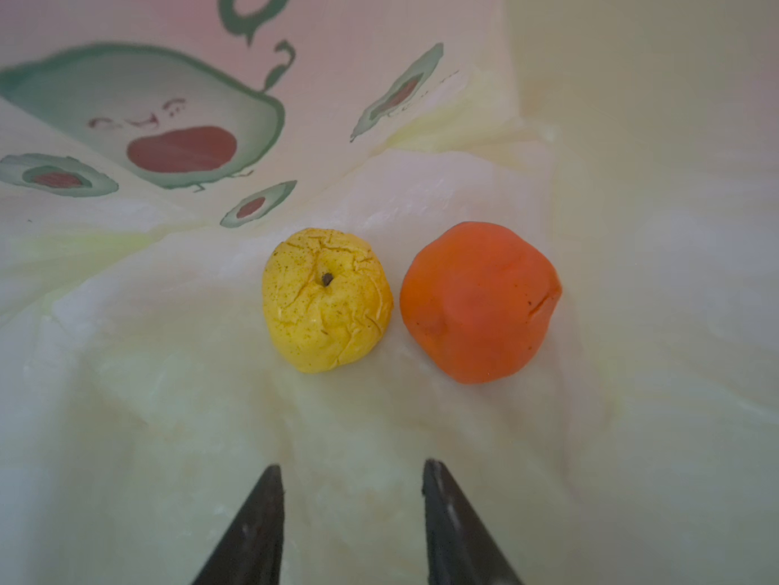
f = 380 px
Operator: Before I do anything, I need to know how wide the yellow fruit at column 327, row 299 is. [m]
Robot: approx. 0.065 metres
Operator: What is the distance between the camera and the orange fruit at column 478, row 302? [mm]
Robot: approx. 171 millimetres
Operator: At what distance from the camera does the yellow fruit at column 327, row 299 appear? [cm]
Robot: approx. 18.5 centimetres
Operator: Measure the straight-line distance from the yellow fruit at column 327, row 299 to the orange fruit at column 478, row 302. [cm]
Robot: approx. 7.0 centimetres
